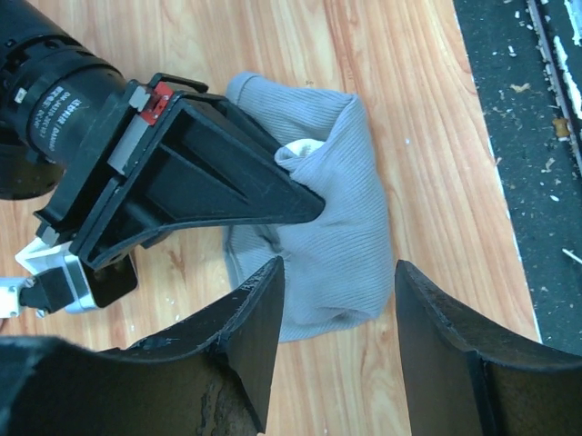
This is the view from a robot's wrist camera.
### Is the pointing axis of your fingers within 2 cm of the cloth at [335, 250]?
No

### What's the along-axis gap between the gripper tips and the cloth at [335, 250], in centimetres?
Roughly 3.0 cm

